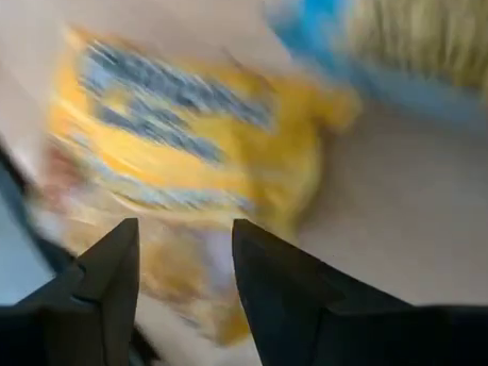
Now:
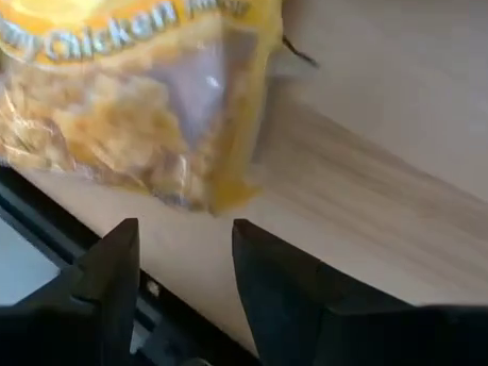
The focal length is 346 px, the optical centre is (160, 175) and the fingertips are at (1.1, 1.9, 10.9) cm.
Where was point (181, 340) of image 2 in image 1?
out of view
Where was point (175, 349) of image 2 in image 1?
out of view
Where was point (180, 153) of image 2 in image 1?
[205, 297]
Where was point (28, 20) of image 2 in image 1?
[113, 162]
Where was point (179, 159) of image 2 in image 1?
[203, 300]
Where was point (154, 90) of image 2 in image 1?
[194, 245]
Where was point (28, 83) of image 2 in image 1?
[103, 205]
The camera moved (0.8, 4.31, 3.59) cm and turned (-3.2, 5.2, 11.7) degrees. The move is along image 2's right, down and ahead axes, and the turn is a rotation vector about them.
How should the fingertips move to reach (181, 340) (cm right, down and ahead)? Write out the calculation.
Same point in image 1: out of view, so can't triangulate
Estimated depth ~ 14.8 cm
Right of the camera = (x - centre x) * depth / focal length = (181 - 160) * 14.8 / 346 = 0.9 cm
Down from the camera = (y - centre y) * depth / focal length = (340 - 175) * 14.8 / 346 = 7.1 cm
From the fingertips = (right, down, depth) - fingertips = (0.9, 7.1, 14.8) - (1.1, 1.9, 10.9) = (-0.2, 5.2, 3.9) cm
Is that point where the fingertips would close? no
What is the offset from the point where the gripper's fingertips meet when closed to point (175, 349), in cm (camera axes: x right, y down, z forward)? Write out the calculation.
Same point in image 1: out of view, so can't triangulate
Estimated depth ~ 14.6 cm
Right of the camera = (x - centre x) * depth / focal length = (175 - 160) * 14.6 / 346 = 0.6 cm
Down from the camera = (y - centre y) * depth / focal length = (349 - 175) * 14.6 / 346 = 7.3 cm
From the fingertips = (right, down, depth) - fingertips = (0.6, 7.3, 14.6) - (1.1, 1.9, 10.9) = (-0.5, 5.4, 3.7) cm
Is that point where the fingertips would close? no
